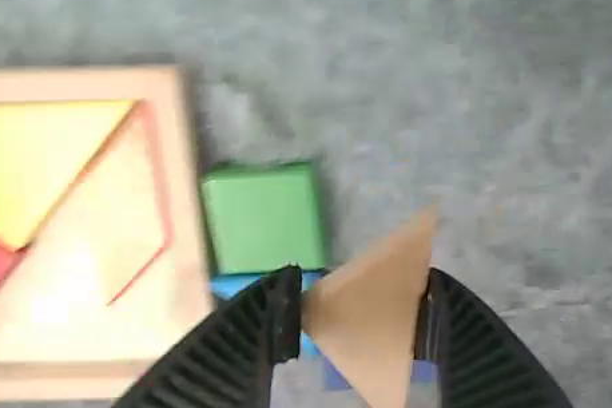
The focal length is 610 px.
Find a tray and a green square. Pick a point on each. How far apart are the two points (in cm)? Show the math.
Tray: pixel (187, 182), depth ≈ 19.9 cm
Green square: pixel (263, 217), depth ≈ 20.4 cm
Offset in the image plane ≈ 2.7 cm
Depth offset = 20.4 - 19.9 = 0.5 cm
Distance = √(offset in the image plane² + depth offset²) = √(2.7² + 0.5²) = 2.7 cm
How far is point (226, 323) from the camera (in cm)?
10.5
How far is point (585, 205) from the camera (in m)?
0.209
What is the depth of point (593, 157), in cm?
20.4
